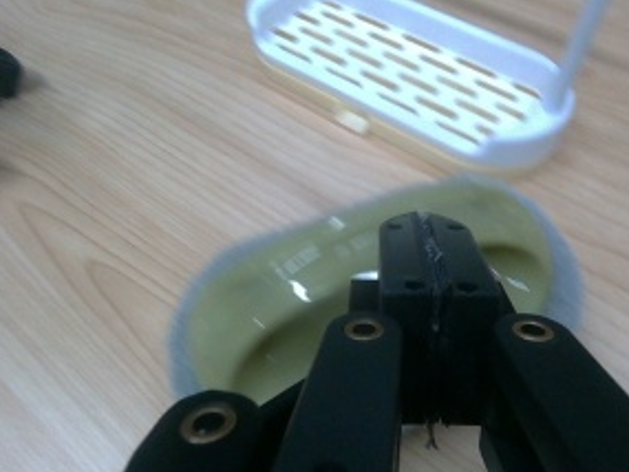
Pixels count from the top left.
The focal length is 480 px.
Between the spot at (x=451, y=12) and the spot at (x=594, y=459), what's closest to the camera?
The spot at (x=594, y=459).
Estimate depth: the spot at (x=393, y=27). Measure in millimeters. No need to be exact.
245 mm.
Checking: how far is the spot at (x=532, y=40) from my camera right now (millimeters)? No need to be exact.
250 mm.
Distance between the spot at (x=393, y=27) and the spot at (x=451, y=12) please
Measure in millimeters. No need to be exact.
51 mm.
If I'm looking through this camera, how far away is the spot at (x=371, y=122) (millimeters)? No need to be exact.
218 mm.
